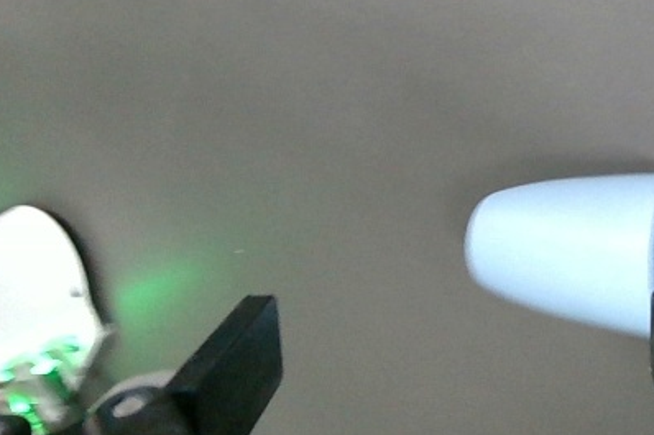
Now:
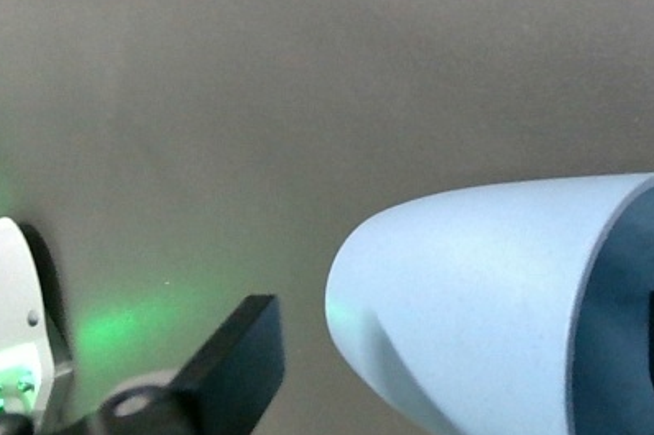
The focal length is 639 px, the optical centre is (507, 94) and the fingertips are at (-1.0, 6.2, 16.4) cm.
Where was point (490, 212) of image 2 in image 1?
[562, 204]
